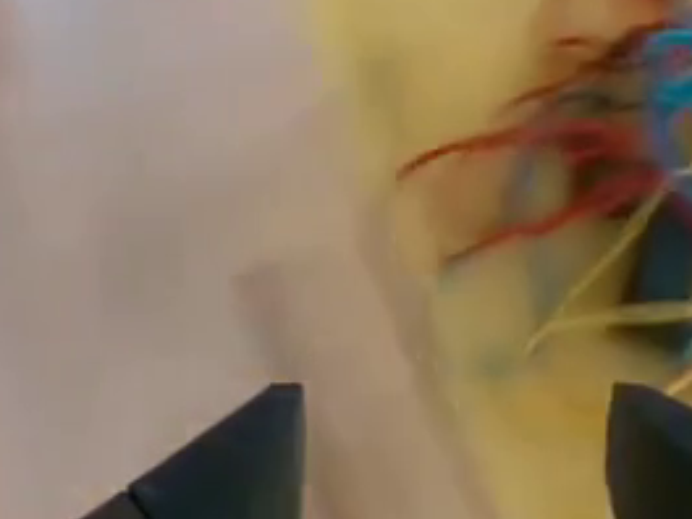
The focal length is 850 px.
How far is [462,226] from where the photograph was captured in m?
0.26

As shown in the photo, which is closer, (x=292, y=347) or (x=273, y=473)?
(x=273, y=473)

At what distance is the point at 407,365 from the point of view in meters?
0.25

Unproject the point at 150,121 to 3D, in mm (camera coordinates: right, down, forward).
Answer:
(-59, -42, 266)

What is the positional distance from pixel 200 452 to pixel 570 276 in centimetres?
18.7

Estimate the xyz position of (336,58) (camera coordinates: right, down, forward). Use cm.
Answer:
(-0.2, -6.2, 26.9)

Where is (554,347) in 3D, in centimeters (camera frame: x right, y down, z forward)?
(6.2, 2.6, 24.9)

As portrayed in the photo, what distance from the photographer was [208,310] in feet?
0.83

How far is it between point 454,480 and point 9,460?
0.13 metres

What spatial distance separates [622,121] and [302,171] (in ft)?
0.32

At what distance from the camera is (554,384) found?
0.810 ft

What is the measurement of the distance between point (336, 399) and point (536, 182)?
0.09 metres

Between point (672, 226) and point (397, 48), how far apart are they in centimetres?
10.0

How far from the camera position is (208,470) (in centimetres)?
8.0

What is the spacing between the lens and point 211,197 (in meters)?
0.26

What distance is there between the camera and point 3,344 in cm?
25.1

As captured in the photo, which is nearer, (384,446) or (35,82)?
(384,446)

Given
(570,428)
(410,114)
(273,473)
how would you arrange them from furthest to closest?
(410,114), (570,428), (273,473)

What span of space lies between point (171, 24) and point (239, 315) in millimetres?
95

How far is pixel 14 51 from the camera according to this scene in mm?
271

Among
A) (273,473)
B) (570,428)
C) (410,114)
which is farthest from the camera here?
(410,114)

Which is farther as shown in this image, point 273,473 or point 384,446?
point 384,446

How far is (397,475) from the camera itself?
0.24 meters
